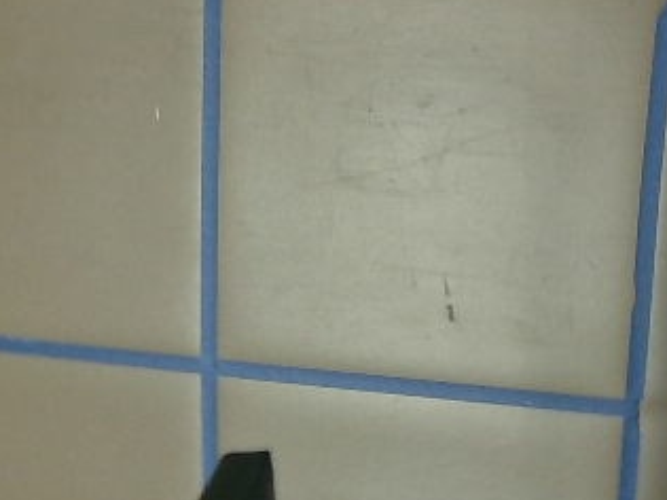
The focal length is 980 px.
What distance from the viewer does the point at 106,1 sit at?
555mm

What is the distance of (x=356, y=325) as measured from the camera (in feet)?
1.818

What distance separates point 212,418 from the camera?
59.4 cm

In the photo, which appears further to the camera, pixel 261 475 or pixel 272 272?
pixel 272 272

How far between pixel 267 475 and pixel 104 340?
0.474 metres

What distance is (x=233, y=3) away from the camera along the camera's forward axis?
0.533 metres

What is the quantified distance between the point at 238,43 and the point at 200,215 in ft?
0.325

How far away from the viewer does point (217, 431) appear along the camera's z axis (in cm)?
59.5

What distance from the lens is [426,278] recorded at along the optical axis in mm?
536

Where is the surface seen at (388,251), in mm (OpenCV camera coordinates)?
(30, 1, 539)

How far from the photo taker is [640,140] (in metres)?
0.485

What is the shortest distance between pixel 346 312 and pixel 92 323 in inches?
6.05

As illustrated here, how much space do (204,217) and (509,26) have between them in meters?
0.202

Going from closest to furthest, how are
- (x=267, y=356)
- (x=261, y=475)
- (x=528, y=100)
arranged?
(x=261, y=475) < (x=528, y=100) < (x=267, y=356)

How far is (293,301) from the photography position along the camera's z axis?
562 mm

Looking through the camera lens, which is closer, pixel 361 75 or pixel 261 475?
pixel 261 475

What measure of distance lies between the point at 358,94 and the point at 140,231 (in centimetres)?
15.2

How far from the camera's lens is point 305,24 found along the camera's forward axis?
1.719 feet

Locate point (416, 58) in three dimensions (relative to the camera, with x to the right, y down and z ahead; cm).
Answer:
(4.3, -10.1, 51.0)

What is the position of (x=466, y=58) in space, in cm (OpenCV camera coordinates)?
(6.9, -10.0, 50.2)

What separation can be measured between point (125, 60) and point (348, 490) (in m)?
0.273

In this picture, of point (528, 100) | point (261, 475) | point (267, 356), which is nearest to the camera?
point (261, 475)

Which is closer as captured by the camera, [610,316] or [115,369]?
[610,316]
